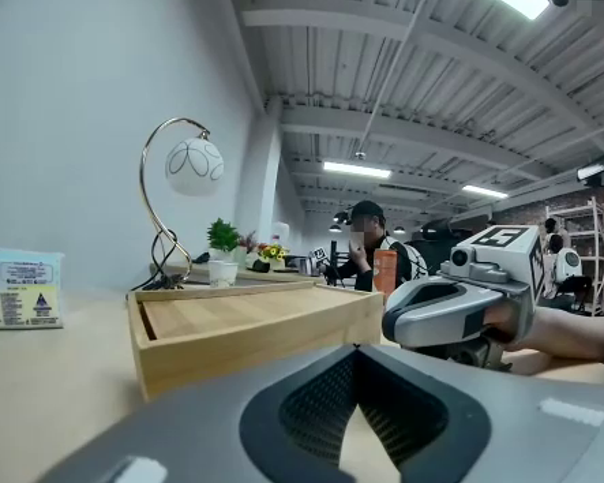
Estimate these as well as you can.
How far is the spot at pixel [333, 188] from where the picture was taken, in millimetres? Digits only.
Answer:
4761
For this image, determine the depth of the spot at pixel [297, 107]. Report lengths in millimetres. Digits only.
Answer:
2731
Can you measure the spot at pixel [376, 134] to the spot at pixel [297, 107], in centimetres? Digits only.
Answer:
120.5
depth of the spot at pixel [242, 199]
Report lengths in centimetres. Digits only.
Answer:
249.3
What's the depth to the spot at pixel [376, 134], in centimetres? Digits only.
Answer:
258.7
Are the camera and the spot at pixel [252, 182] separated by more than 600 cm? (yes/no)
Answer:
no
